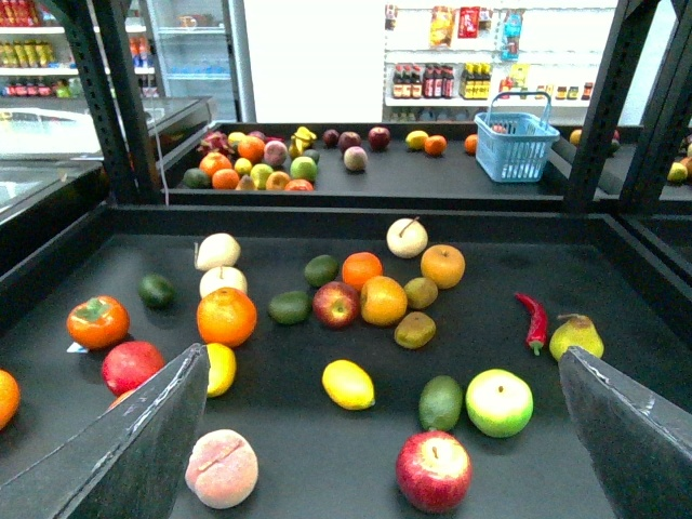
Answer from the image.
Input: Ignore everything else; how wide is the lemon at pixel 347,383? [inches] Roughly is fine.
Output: 2 inches.
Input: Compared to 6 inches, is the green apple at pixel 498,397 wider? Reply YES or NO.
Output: NO.
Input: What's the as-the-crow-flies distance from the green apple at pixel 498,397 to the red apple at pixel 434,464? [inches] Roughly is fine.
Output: 6 inches.
